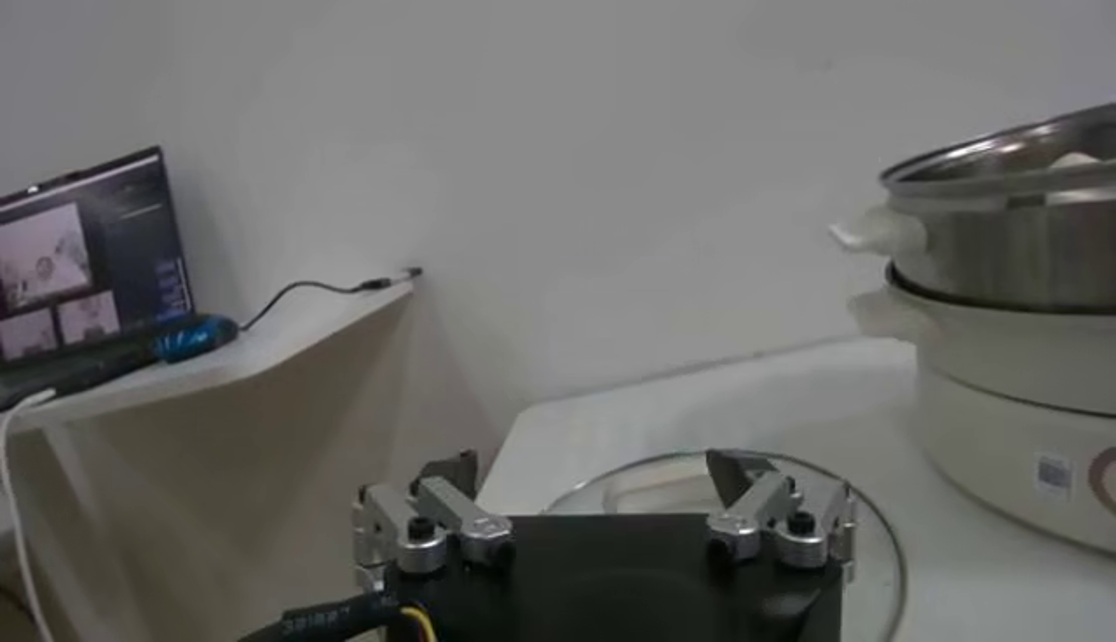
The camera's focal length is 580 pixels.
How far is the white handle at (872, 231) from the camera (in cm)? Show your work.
Actual size ≈ 5.9 cm
Endpoints: (830, 231), (925, 231)
Size in the image = 925 - 830 = 95 px
Depth = focal length * actual size / size in the image = 580 * 5.9 / 95 = 36.0 cm
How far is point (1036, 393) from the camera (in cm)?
30.9
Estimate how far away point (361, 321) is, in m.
0.807
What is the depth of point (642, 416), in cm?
64.7
